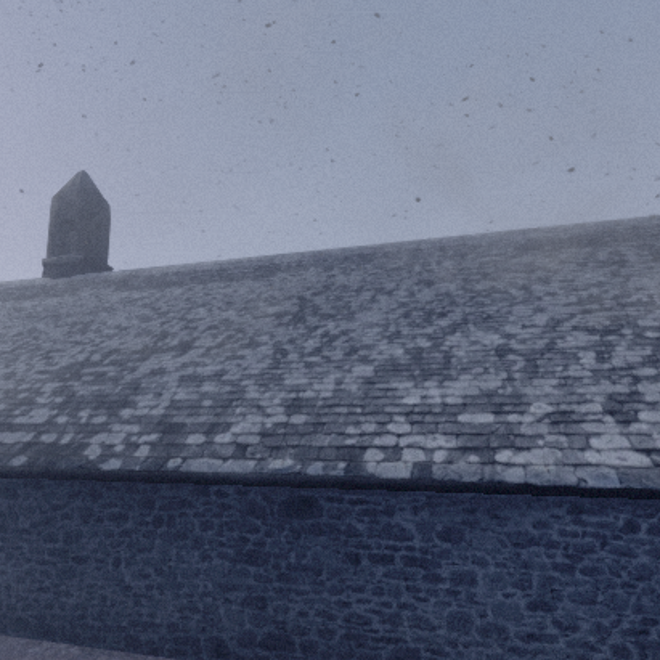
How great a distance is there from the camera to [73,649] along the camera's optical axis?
792 cm

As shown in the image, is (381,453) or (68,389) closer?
(381,453)

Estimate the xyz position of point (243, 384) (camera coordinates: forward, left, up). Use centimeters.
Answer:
(999, 169, -111)

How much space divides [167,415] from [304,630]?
14.9ft

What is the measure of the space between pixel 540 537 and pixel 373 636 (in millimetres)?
2717

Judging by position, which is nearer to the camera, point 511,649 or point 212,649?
point 511,649

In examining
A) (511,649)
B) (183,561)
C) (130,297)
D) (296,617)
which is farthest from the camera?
(130,297)

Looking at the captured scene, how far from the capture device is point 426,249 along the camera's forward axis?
14479 mm

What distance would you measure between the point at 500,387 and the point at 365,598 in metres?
3.96

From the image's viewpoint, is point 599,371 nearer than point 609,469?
No

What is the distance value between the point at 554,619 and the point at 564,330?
5142 mm

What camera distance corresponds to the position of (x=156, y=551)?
8.07 metres

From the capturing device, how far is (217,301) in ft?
46.5

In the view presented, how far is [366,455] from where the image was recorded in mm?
7652

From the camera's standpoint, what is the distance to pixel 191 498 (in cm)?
811

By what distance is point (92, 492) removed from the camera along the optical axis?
340 inches

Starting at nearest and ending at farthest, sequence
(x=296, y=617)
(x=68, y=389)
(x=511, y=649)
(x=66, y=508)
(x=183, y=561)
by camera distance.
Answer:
(x=511, y=649)
(x=296, y=617)
(x=183, y=561)
(x=66, y=508)
(x=68, y=389)

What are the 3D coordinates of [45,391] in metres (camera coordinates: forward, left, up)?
(11.31, 6.28, -1.40)

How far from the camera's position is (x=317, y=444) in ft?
26.5

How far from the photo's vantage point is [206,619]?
7594 millimetres

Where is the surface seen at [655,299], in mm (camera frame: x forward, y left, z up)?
(9874, -6217, 535)

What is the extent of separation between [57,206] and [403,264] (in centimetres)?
1308

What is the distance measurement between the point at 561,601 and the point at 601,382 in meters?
3.45
